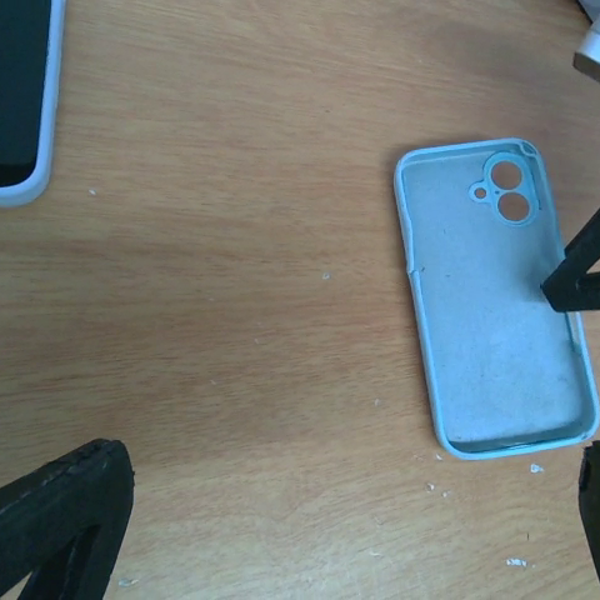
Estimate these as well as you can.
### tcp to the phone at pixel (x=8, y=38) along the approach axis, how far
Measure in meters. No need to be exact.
approximately 0.12m

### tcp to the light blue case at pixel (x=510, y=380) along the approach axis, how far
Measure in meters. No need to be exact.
approximately 0.13m

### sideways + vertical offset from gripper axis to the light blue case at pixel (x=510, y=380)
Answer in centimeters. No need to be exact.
8cm right, 7cm down

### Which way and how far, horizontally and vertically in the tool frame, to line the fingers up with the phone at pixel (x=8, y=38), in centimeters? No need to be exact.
13cm left, 8cm up

